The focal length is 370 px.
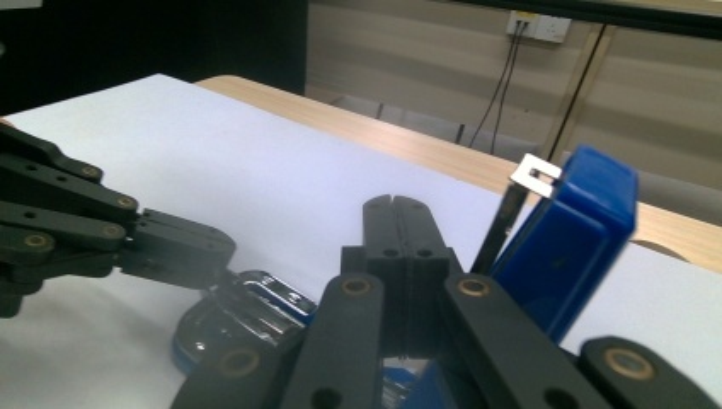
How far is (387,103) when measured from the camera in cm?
149.1

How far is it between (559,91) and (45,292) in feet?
4.457

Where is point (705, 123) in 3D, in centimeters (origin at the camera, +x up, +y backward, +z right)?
(23.3, -106.7, 100.2)

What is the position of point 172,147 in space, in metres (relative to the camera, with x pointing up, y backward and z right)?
(0.049, -0.319, -0.162)

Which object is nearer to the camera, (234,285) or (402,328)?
(402,328)

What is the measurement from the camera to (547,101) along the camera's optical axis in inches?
48.39

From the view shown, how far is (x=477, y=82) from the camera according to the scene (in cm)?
128.9

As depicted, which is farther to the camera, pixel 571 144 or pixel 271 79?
pixel 571 144

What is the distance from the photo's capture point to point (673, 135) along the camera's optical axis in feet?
3.664

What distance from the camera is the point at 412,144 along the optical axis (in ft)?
1.299

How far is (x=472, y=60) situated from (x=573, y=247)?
4.373ft

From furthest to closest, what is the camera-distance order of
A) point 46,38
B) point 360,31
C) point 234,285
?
point 360,31, point 46,38, point 234,285

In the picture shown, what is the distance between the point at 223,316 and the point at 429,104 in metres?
1.357

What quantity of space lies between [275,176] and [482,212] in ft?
0.527

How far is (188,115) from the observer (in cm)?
37.0

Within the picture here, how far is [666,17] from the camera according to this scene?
0.754m

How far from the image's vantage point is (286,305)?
0.174 metres
